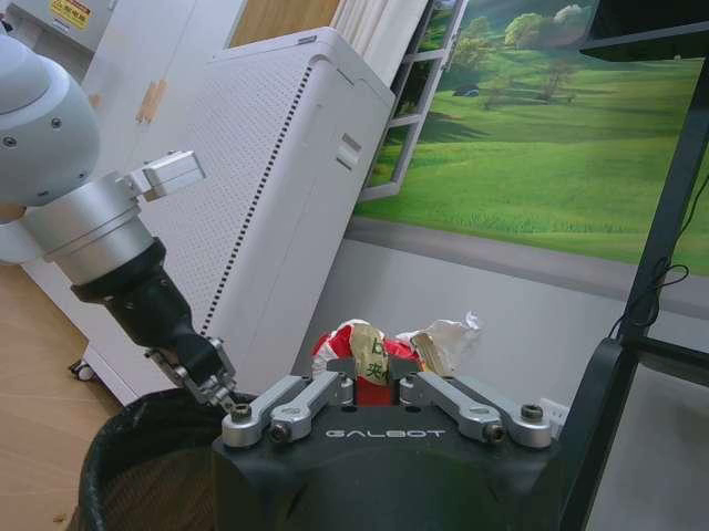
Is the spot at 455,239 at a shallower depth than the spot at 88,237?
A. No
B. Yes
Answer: A
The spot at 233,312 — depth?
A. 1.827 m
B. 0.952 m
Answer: B
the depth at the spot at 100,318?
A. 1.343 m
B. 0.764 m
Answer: A
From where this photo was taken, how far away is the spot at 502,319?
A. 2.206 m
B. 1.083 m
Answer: B
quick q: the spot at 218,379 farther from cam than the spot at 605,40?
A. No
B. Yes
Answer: A
